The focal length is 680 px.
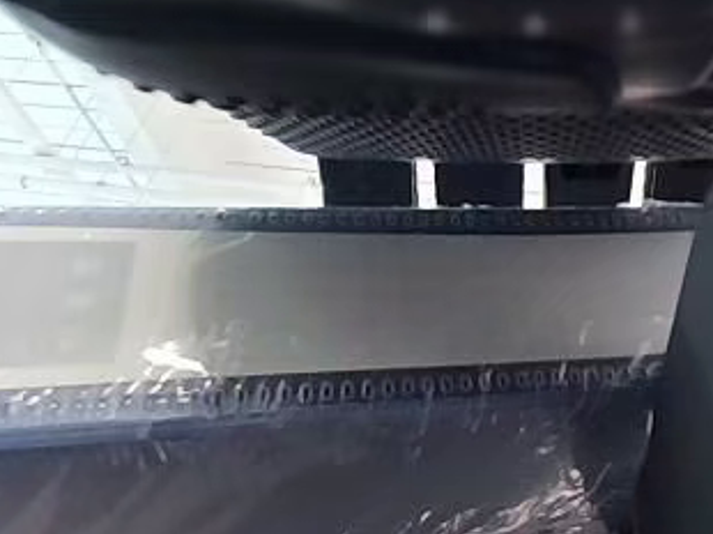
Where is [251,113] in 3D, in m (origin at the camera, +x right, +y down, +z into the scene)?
(-0.010, -0.016, 0.077)

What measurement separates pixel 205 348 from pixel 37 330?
23 millimetres

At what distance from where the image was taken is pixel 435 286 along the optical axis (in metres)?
0.093

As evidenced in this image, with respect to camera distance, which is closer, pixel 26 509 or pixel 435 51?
pixel 435 51

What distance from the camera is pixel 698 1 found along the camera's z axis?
0.144 ft

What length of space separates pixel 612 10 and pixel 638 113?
20mm

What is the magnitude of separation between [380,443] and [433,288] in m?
0.022

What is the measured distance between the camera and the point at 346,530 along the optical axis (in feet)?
0.324

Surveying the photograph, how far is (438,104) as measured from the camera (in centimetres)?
5.9

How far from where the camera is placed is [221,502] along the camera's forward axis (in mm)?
98

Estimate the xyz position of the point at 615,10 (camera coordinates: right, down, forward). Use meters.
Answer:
(0.018, -0.018, 0.046)

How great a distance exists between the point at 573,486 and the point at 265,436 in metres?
0.038

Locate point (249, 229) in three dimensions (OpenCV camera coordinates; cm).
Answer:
(-1.5, -0.5, 10.7)

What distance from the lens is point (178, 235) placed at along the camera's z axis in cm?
10.9

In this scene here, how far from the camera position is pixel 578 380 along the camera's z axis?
7.7cm

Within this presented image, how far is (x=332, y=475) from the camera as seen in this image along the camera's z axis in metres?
0.087

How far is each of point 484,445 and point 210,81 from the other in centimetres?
4.9

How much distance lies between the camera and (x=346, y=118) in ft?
0.234

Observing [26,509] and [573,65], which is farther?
[26,509]

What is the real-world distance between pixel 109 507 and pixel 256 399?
32 mm
